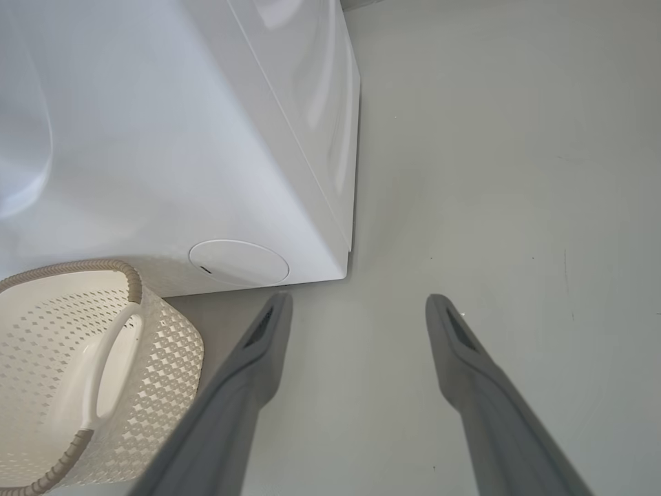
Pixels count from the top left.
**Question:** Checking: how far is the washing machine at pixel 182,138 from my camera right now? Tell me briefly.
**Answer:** 0.222 m from the camera.

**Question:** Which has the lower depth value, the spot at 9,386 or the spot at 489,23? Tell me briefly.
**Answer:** Pretty sure it's the spot at 9,386.

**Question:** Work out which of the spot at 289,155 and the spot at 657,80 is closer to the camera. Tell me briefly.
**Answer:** Looks like the spot at 289,155.

